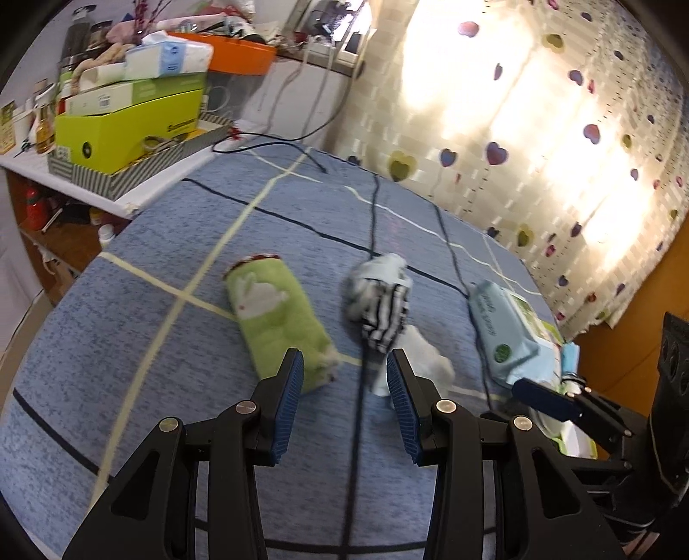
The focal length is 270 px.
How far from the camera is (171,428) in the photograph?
0.200 ft

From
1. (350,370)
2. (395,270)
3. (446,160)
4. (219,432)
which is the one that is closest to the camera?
(219,432)

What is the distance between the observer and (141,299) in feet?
0.56

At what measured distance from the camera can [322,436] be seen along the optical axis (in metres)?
0.17

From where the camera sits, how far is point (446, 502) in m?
0.04

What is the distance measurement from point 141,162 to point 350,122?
42.3cm

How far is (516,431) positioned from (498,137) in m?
0.74

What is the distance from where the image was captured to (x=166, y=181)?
28.7 cm

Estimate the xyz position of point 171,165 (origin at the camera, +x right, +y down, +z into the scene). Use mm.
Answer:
(-264, -190, 312)

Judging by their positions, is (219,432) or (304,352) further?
(304,352)

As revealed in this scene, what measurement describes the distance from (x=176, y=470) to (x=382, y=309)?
0.17 m

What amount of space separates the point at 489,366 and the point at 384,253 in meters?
0.20

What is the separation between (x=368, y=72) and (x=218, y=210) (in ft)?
1.38

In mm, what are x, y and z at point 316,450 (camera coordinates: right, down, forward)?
(-18, 112, 159)

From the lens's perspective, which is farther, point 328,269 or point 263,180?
point 263,180

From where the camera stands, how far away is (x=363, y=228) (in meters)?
0.37

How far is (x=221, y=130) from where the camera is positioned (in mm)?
405

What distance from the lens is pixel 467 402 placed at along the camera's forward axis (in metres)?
0.24

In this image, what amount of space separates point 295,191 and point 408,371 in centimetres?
33.5

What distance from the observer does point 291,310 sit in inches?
7.47

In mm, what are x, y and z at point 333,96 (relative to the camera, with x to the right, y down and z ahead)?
(-21, -481, 536)

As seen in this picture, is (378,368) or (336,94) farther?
(336,94)

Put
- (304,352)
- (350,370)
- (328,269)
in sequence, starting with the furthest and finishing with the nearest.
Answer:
1. (328,269)
2. (350,370)
3. (304,352)
